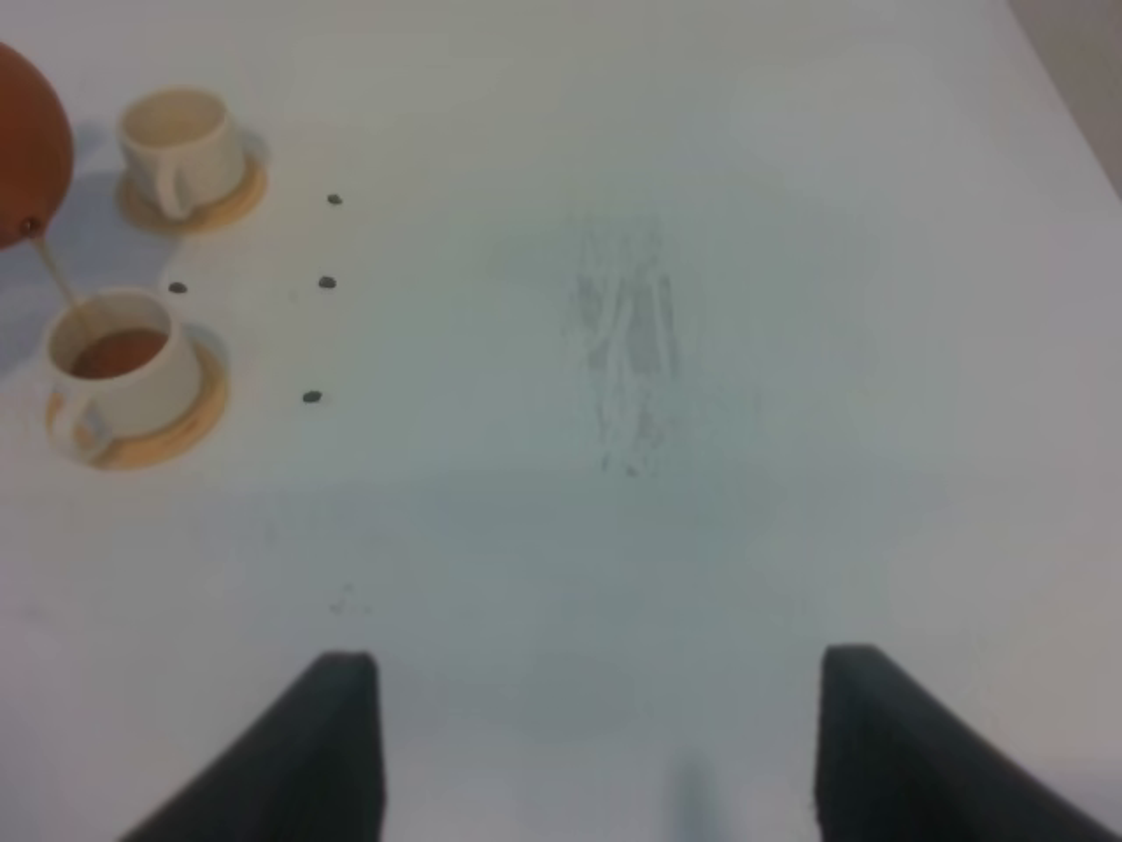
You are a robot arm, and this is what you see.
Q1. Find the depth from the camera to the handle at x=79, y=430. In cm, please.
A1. 41.7 centimeters

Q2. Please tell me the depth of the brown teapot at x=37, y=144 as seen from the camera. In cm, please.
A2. 39.0 centimeters

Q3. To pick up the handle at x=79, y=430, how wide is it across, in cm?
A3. 2.2 centimeters

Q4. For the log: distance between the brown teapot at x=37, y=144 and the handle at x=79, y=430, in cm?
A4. 10.8 centimeters

